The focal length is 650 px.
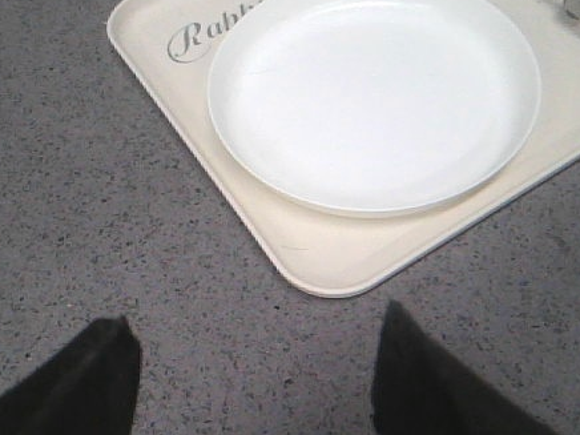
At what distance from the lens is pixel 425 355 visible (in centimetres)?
10.2

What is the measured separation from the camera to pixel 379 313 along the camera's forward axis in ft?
1.03

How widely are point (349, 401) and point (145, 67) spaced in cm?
24.4

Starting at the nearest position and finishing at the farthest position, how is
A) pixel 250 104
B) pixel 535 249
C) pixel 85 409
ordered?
pixel 85 409 → pixel 535 249 → pixel 250 104

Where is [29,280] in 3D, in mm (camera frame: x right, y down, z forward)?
(-137, 33, 338)

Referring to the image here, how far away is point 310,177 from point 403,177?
0.163 feet

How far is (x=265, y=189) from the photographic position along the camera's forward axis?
0.35 meters

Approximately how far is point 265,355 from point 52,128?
0.20 metres

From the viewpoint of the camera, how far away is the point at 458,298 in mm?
316

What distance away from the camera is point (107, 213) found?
35.7 cm

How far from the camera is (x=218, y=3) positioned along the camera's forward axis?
442 millimetres

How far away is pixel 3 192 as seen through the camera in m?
0.37

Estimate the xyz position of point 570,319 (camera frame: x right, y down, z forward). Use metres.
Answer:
(0.127, 0.047, 0.307)

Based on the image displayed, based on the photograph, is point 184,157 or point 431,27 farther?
point 431,27

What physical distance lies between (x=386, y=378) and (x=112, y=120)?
31.6 centimetres

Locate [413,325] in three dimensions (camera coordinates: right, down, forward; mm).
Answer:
(21, 18, 112)

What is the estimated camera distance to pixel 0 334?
1.055 feet

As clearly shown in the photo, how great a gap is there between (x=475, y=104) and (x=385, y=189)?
7.8 centimetres

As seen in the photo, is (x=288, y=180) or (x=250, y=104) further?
(x=250, y=104)

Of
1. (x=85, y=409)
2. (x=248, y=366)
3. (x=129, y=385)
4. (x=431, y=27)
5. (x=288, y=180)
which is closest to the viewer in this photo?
(x=85, y=409)

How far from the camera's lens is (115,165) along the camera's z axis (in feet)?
1.23

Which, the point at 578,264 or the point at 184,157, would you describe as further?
the point at 184,157

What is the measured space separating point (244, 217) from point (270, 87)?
0.328 ft
